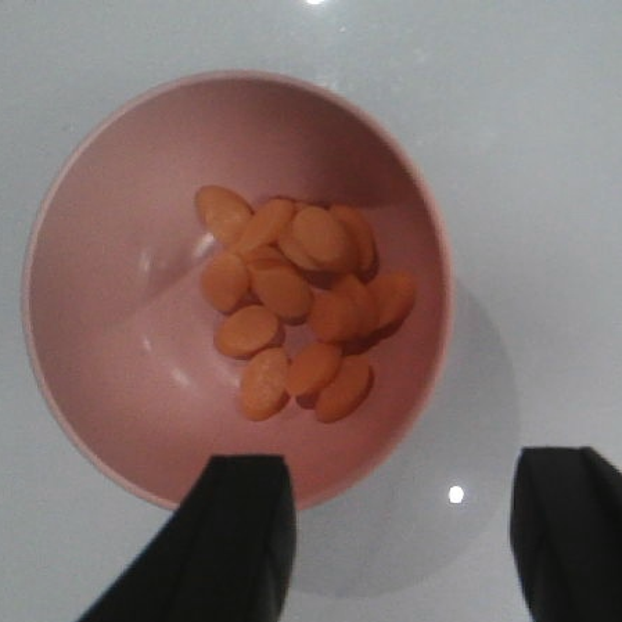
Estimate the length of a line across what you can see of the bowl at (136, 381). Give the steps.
Physical span ≈ 13.4 cm
Opposite edges: (22, 286), (450, 291)
Span in the image = √((450 - 22)² + (291 - 286)²) = 428 px
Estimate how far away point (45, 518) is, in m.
0.273
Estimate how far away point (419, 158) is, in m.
0.260
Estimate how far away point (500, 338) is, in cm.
25.2
